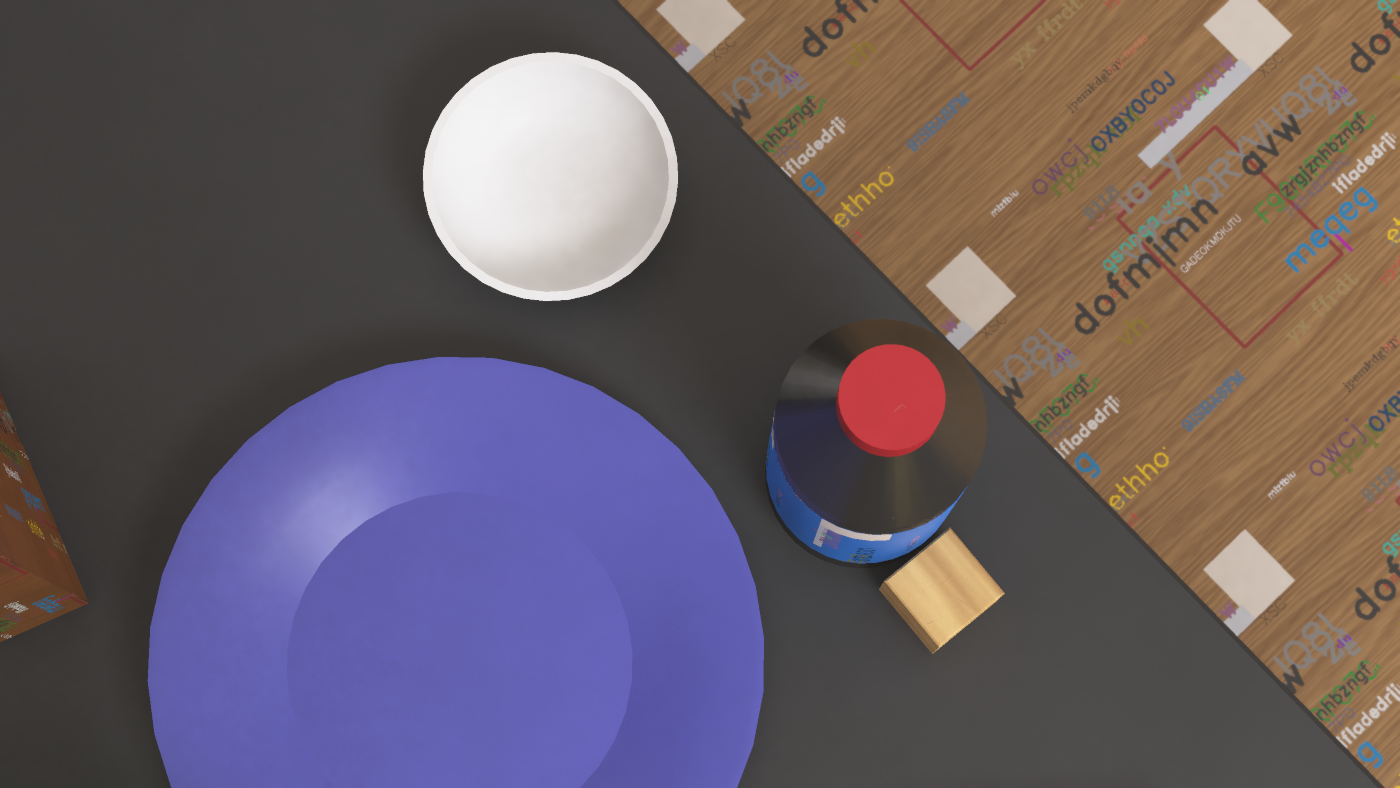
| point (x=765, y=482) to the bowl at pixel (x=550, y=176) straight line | 124 millimeters. |
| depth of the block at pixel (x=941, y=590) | 980 millimeters. |
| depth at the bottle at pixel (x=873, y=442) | 861 millimeters. |
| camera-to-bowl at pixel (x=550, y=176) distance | 1025 millimeters. |
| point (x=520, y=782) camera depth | 992 millimeters. |
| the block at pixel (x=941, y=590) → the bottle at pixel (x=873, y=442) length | 131 millimeters. |
